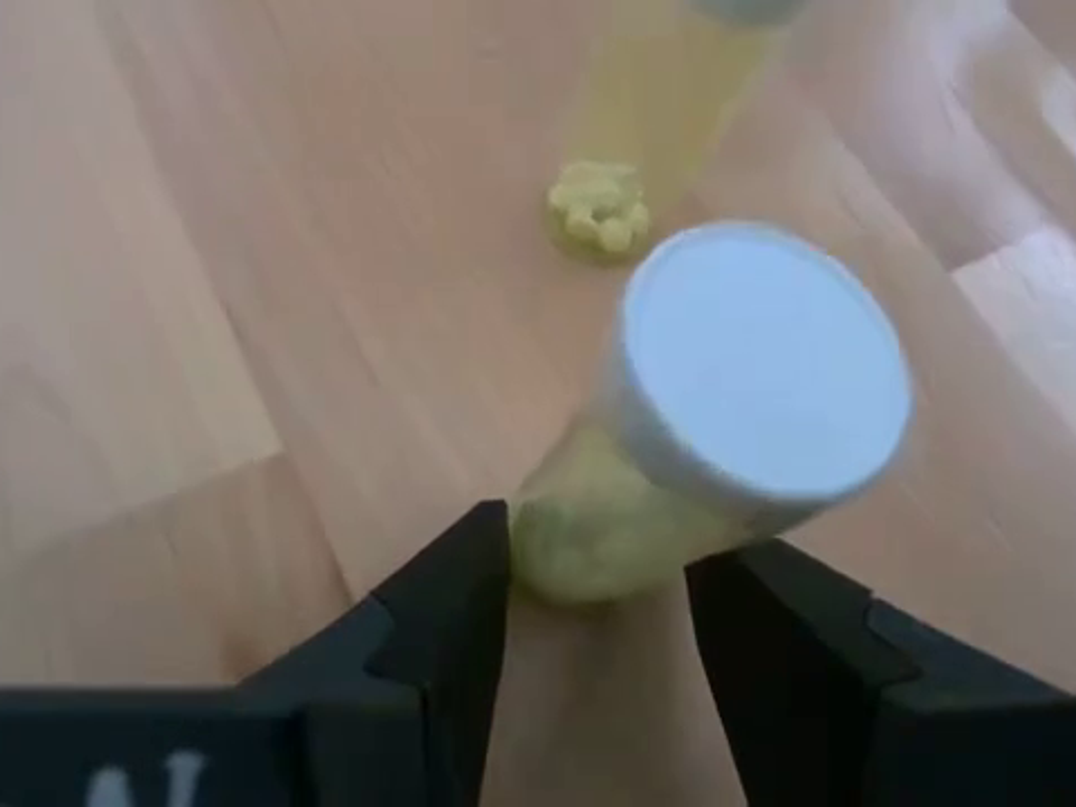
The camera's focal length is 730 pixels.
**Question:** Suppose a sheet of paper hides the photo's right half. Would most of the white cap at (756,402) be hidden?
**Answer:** yes

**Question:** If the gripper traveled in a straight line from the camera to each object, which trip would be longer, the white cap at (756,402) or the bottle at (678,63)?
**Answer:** the bottle

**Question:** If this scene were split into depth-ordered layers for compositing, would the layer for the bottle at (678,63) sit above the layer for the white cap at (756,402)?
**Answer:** no

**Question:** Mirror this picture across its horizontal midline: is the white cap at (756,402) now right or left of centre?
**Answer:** right

